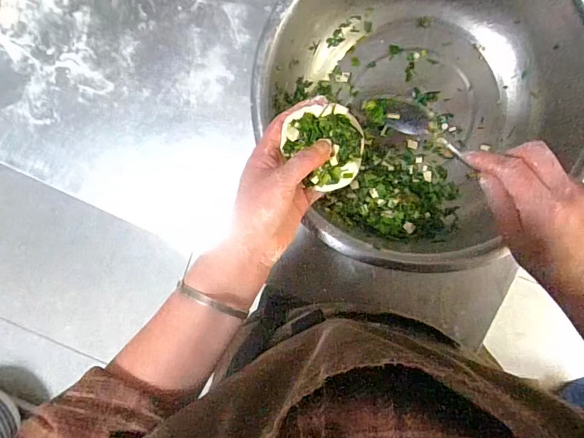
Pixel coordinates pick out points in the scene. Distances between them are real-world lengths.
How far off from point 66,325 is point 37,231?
13.73 inches

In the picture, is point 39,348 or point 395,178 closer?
point 395,178

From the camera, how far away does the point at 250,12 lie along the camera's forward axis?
504mm

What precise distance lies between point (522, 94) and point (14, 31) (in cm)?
64.6

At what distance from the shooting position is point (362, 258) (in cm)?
42.4

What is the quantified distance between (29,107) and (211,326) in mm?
448

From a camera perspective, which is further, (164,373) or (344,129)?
(344,129)

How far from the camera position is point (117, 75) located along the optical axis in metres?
0.535

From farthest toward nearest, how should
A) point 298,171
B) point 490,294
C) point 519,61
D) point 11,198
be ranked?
point 11,198 → point 490,294 → point 519,61 → point 298,171

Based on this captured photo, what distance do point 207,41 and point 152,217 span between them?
0.790 ft

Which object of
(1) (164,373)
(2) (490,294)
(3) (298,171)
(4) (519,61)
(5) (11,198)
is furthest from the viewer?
(5) (11,198)

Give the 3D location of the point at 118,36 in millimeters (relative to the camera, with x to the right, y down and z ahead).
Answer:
(-223, -235, 526)

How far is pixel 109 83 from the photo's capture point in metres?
0.537

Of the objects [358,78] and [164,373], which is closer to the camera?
[164,373]

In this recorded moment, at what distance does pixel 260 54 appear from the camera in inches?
16.23

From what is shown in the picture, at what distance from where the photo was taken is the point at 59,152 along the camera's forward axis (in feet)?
1.823

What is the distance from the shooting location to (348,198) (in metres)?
0.465

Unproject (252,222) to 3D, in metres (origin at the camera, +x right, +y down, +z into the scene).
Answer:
(-0.030, 0.003, 0.310)

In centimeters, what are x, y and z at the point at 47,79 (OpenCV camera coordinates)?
(-32.7, -18.7, 54.5)

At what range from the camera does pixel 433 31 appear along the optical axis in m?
0.478

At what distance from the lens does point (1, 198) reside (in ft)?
4.821

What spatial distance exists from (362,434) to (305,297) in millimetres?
351

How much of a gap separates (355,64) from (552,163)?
279 millimetres
